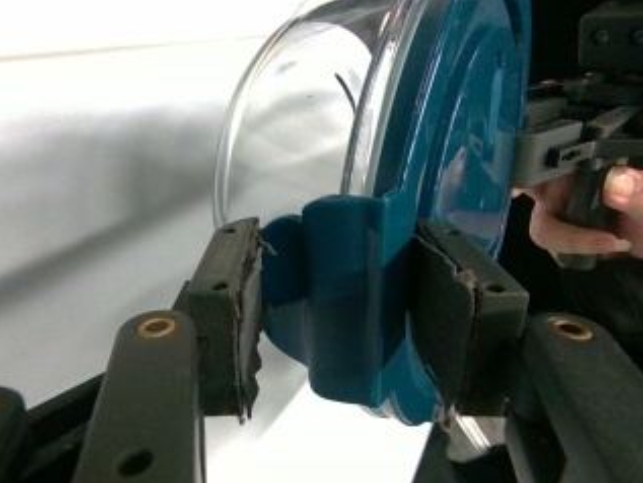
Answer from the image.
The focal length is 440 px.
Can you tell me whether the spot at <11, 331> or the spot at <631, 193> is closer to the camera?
The spot at <11, 331>
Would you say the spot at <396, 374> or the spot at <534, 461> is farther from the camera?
The spot at <396, 374>
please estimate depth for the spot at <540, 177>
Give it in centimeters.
Roughly 20.5 cm
